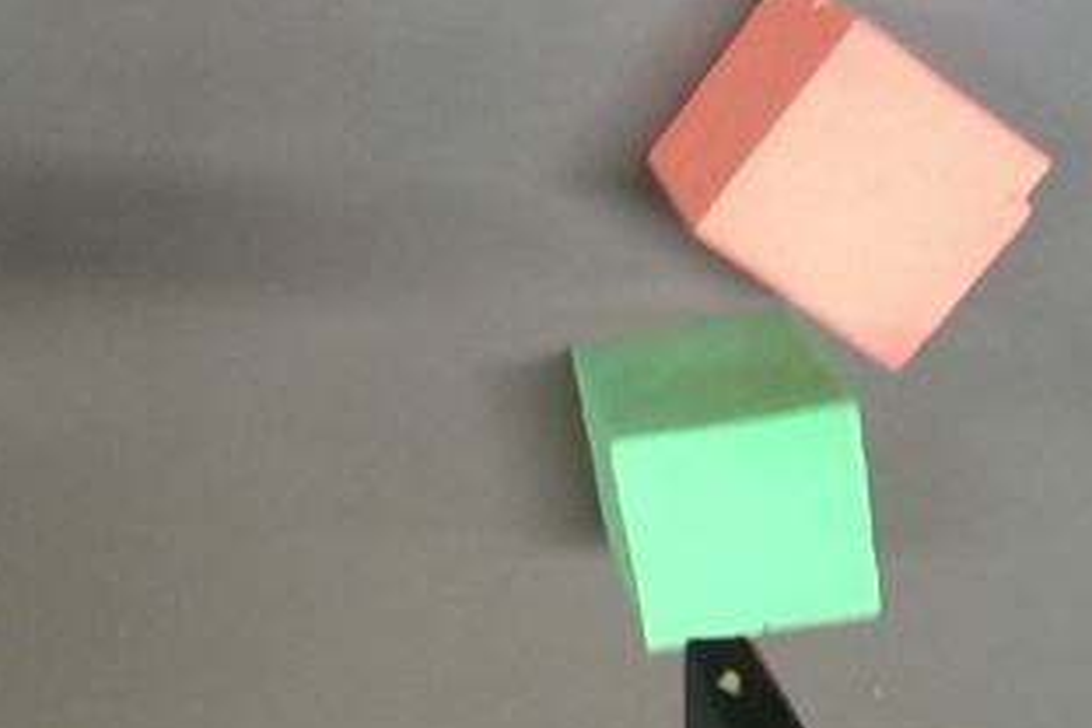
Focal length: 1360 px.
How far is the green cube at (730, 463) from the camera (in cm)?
34.1
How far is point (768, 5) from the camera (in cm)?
33.7
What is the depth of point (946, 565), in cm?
39.1
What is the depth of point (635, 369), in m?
0.35
